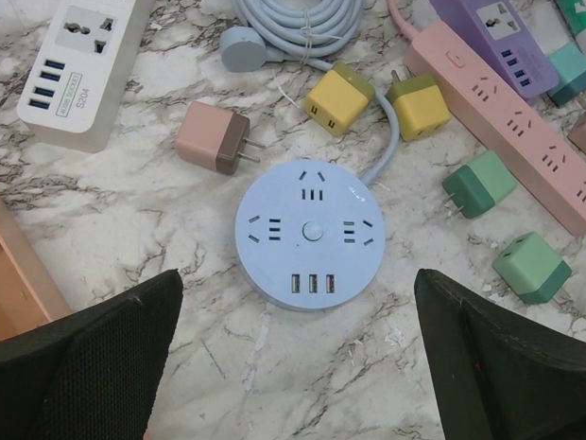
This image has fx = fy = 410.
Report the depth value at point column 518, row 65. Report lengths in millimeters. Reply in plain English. It's roughly 352mm from the lens.
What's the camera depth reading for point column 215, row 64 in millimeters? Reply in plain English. Roughly 343mm from the viewpoint.
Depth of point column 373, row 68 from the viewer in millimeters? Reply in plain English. 364mm, roughly.
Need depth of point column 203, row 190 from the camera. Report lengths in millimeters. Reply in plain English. Depth: 314mm.
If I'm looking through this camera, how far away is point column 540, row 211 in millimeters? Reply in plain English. It's 352mm away.
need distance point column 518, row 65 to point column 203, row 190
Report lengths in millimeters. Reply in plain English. Approximately 293mm.
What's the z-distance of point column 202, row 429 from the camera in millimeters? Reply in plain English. Maybe 273mm.
